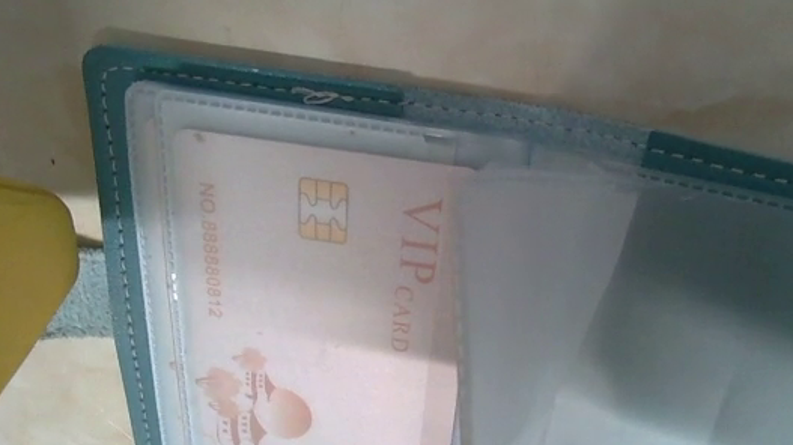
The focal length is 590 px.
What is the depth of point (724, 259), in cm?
10.7
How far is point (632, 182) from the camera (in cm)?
10.4
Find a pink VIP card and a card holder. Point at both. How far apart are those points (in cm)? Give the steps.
Pink VIP card: pixel (312, 253), depth ≈ 11.6 cm
Card holder: pixel (683, 283), depth ≈ 11.0 cm
Gap in the image plane ≈ 7.1 cm
Depth gap = 11.6 − 11.0 = 0.6 cm
Distance = √(gap in the image plane² + depth gap²) = √(7.1² + 0.6²) = 7.1 cm
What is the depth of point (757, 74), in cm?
9.5
